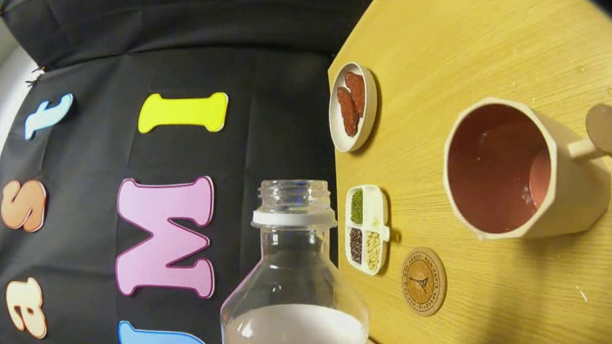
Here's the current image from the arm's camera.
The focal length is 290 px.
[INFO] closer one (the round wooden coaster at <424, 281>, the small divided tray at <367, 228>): The round wooden coaster
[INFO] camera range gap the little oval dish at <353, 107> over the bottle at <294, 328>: 53 centimeters
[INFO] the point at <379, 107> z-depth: 53 centimeters
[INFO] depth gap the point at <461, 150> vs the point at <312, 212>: 6 centimeters
